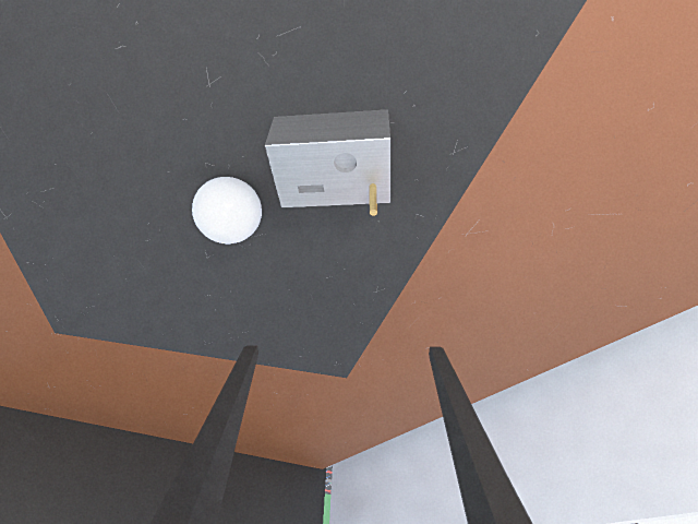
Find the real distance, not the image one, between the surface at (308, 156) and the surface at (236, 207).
Approximately 76 mm.
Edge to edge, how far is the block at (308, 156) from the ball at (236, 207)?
Approximately 24 mm.
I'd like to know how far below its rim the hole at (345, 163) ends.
Approximately 5 mm.
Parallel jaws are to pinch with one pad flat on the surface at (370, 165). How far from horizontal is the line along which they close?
Approximately 90 degrees.
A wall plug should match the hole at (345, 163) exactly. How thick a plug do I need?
Approximately 17 mm.
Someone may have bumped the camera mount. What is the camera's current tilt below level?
Approximately 42 degrees.
